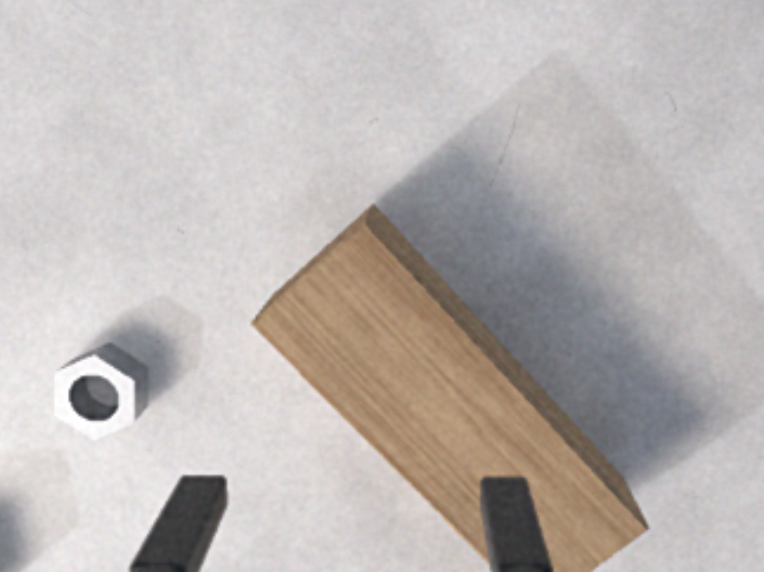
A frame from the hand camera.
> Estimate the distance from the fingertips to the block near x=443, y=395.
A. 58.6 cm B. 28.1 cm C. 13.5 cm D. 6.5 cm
C. 13.5 cm
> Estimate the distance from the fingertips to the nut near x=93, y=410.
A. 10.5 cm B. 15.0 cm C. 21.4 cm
C. 21.4 cm
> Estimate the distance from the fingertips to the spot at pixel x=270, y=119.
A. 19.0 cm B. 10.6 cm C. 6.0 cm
A. 19.0 cm
